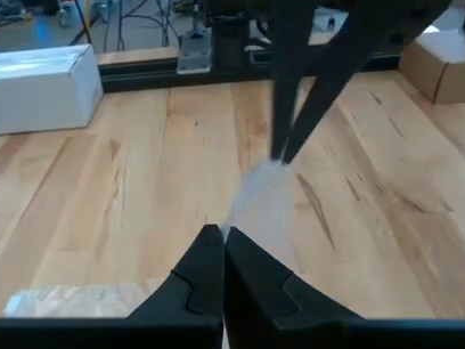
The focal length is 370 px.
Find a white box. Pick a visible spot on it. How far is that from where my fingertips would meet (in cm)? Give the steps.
Where the fingertips would meet: pixel (221, 246), depth ≈ 11.0 cm
White box: pixel (31, 90), depth ≈ 46.6 cm
Ahead = object depth − fingertip depth = 46.6 − 11.0 = 35.6 cm
Right of the fingertips ≈ -20.8 cm
Down from the fingertips ≈ -13.4 cm
Distance = √(ahead² + right² + down²) = √(35.6² + (-20.8)² + (-13.4)²) = 43.4 cm
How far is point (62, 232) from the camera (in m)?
0.346
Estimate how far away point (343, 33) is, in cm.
13.8
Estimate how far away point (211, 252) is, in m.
0.085
